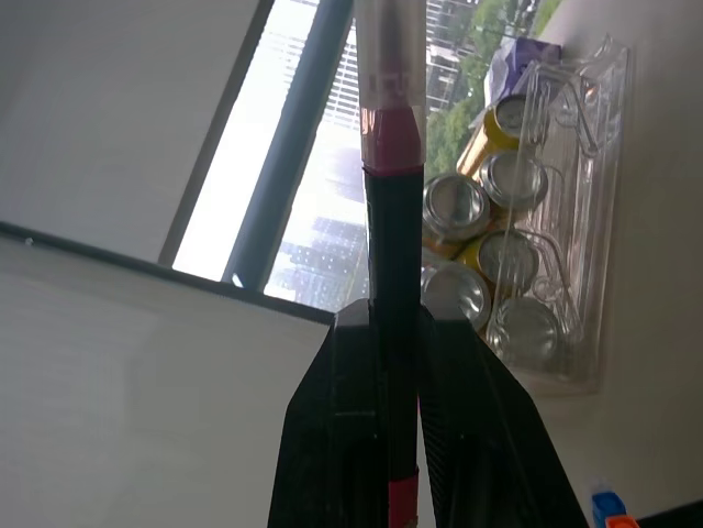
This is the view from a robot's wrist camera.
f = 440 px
Taking depth into account, what's the distance between pixel 553,198 and pixel 281,177, in centimeters? -> 55.4 centimetres
Taking depth into account, what's the distance between pixel 509,272 and pixel 369,79, in centimeters? -> 29.1 centimetres
Taking depth into account, what's the distance between pixel 457,256 and pixel 506,393, in centimeters? -> 27.9 centimetres
Along the viewing direction, how far away is pixel 369,79, in centimeters? -> 7.3 centimetres
Which one's nearer, pixel 509,272 or pixel 506,393? -> Pixel 506,393
Compute the depth of pixel 457,256 in camera coordinates. (in centimeters) -> 33.9 centimetres
